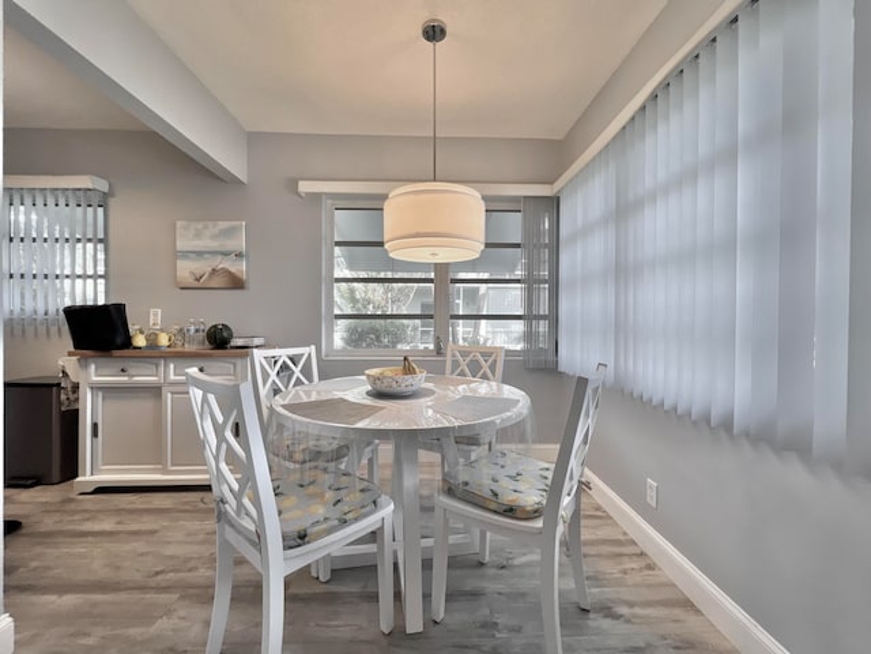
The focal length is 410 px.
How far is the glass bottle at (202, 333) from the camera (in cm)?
309.4
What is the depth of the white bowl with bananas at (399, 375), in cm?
179.0
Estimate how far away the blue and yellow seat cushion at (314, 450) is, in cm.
158.8
